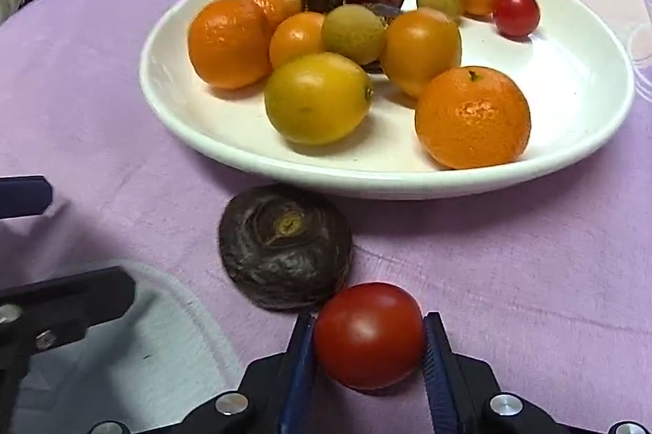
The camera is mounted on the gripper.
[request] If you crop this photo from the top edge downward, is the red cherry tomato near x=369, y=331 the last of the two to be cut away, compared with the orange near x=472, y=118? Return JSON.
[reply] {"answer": "yes"}
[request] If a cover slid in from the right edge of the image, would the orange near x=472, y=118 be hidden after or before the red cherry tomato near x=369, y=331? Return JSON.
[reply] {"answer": "before"}
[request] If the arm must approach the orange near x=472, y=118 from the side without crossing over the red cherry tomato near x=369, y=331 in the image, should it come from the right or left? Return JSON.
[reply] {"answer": "right"}
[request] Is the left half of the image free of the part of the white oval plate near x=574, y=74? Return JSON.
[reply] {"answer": "yes"}
